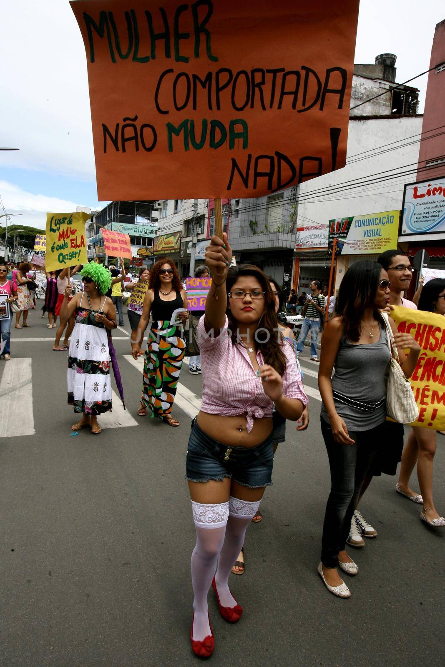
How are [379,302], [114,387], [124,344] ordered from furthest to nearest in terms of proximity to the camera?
[124,344], [114,387], [379,302]

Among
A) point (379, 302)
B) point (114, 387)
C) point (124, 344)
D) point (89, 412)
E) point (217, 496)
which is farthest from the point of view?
point (124, 344)

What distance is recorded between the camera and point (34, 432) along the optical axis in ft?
15.8

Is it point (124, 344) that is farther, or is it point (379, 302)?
point (124, 344)

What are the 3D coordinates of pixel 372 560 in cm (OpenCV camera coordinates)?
(101, 153, 285)

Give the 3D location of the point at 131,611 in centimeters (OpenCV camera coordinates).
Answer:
(-49, 148, 227)

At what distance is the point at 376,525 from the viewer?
10.8ft

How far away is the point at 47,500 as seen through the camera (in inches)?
132

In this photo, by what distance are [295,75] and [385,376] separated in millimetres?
1726

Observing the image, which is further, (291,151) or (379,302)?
(379,302)

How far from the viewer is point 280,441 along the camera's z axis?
2818mm

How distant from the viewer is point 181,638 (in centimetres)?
212

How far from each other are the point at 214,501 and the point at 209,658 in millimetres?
746

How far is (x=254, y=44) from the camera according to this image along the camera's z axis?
6.57 feet

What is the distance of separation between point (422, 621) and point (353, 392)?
1.29 metres

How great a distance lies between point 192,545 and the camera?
9.39ft

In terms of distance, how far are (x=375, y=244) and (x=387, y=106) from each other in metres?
14.2

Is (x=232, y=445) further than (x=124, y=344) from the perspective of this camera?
No

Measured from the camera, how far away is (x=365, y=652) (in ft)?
6.89

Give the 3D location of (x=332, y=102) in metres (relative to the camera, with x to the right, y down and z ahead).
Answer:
(0.52, -1.09, 2.01)

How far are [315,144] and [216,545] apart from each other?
1.96 m

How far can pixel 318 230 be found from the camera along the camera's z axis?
22.4m

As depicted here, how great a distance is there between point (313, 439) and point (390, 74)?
3098 cm
